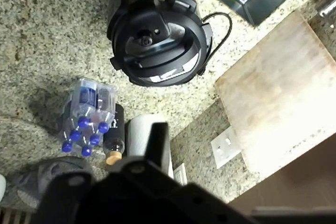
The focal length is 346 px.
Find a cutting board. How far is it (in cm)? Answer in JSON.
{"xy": [283, 88], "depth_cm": 102.2}
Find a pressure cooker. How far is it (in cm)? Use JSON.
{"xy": [156, 36], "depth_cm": 76.5}
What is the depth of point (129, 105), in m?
1.265
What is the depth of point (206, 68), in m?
1.198
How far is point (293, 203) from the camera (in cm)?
57.7
